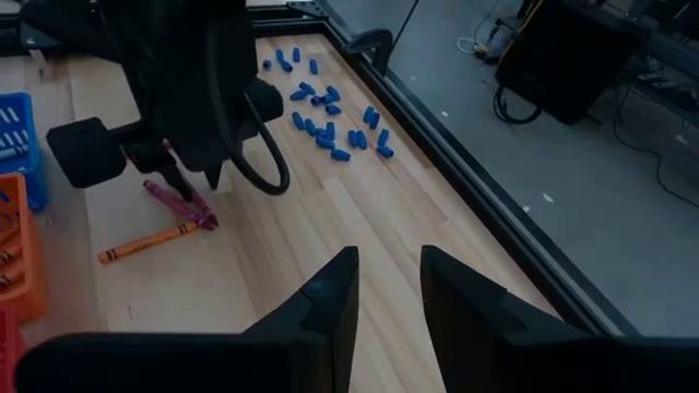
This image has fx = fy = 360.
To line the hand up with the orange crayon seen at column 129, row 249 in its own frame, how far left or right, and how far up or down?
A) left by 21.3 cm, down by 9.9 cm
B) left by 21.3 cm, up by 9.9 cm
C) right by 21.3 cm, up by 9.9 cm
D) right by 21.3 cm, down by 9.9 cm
A
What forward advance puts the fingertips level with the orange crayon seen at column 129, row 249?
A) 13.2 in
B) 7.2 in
B
